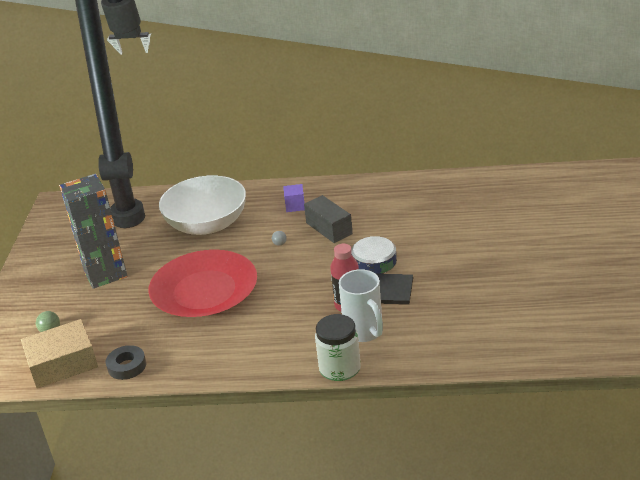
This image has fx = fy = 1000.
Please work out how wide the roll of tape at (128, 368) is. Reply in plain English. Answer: My estimate is 0.06 m.
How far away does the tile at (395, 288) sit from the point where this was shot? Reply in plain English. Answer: Close to 1.83 m.
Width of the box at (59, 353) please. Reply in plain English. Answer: Looks like 0.11 m.
